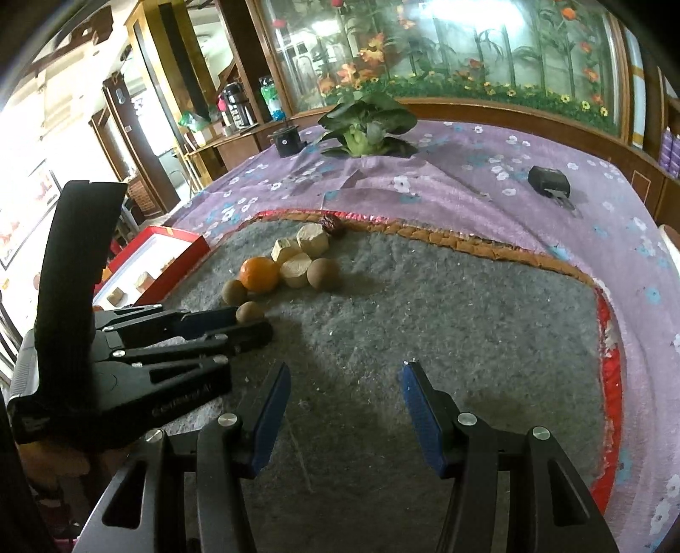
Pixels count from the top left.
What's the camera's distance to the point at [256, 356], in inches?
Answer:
About 6.9 in from the camera.
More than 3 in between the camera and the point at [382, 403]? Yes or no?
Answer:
yes
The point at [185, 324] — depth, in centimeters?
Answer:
About 15.6 cm from the camera.
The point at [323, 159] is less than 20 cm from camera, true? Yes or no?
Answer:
no
